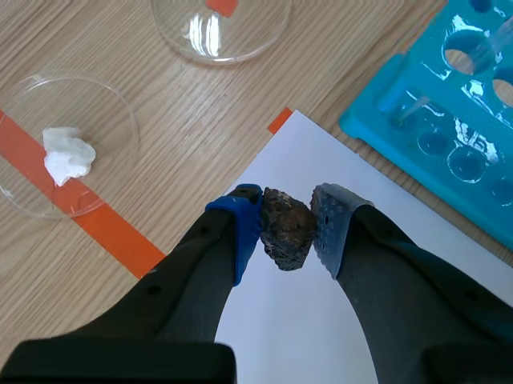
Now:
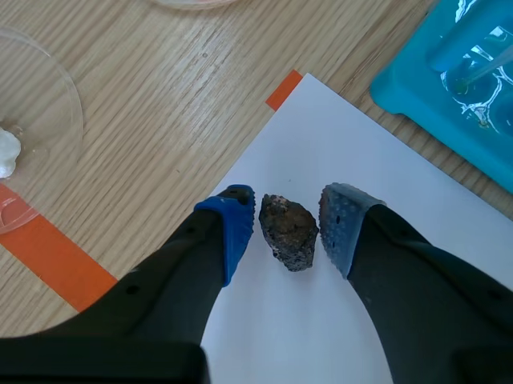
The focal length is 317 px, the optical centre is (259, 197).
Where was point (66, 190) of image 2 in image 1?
[125, 185]
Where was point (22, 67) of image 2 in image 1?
[96, 100]
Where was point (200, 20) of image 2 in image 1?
[222, 71]
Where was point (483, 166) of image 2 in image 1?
[414, 174]
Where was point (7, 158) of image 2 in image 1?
[87, 162]
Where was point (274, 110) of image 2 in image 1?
[273, 133]
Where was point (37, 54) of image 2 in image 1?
[107, 91]
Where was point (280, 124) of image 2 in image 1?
[276, 143]
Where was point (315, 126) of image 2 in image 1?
[301, 145]
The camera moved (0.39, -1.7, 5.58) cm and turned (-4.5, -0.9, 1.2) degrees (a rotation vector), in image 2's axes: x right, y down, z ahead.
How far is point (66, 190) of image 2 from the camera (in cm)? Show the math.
Match in image 1: (125, 185)
Lens distortion: small
Without the rotation = (125, 185) rotated by (4.5, 0.9, -1.2) degrees = (130, 163)
Shift in x = 130 - 66 = 64 px
Pixels from centre = 130 - 259 = -129 px
Depth = (focal length * move right - pixels from centre * move ahead) / shift = (317 * 0.39 - (-129) * 5.58) / 64 = (123.63 - (-719.82)) / 64 = 843.45 / 64 = 13.2 cm
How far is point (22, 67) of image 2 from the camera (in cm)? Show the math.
Match in image 1: (96, 100)
Lens distortion: small
Without the rotation = (96, 100) rotated by (4.5, 0.9, -1.2) degrees = (96, 76)
Shift in x = 96 - 22 = 74 px
Pixels from centre = 96 - 259 = -163 px
Depth = (focal length * move right - pixels from centre * move ahead) / shift = (317 * 0.39 - (-163) * 5.58) / 74 = (123.63 - (-909.54)) / 74 = 1033.17 / 74 = 14.0 cm
